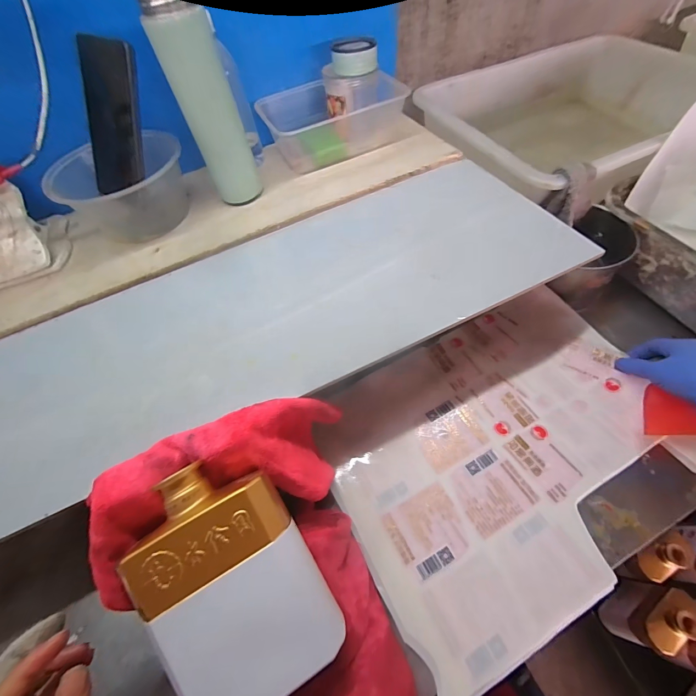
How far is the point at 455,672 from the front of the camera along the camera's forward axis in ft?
0.890

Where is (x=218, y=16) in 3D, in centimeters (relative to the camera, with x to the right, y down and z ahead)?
(-15.8, -40.4, 39.2)

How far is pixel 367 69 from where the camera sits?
1.481 feet

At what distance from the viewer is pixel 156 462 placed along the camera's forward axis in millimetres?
258

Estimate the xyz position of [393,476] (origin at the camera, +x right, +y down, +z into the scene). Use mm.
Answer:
(52, 146, 367)

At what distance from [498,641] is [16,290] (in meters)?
0.629

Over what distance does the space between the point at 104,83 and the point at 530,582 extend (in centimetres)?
69.4

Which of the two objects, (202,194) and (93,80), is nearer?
(93,80)

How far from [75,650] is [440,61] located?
88.3cm

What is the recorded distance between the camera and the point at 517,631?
283 millimetres

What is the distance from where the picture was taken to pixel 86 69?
1.163 ft

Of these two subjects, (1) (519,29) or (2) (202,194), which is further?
(1) (519,29)

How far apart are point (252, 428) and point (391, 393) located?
8.03 inches

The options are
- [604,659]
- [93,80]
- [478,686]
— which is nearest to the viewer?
[478,686]

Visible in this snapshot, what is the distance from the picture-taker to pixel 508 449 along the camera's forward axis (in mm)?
369

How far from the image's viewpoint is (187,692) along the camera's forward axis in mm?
213

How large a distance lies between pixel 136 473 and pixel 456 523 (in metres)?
0.302

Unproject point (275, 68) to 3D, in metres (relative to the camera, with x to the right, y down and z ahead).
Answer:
(-0.106, -0.412, 0.474)

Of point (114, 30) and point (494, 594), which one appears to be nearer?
point (494, 594)

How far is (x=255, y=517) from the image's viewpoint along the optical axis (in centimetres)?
23.2

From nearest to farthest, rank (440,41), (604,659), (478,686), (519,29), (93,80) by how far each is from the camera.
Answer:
(478,686), (93,80), (440,41), (519,29), (604,659)

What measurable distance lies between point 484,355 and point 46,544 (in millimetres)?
594

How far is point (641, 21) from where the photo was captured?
0.739 m
